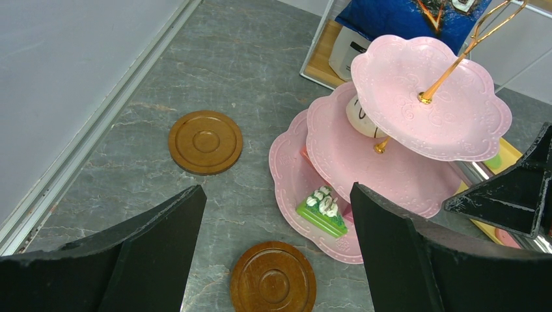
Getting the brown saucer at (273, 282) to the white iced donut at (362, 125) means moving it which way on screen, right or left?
right
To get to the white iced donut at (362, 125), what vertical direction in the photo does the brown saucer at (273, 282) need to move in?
up
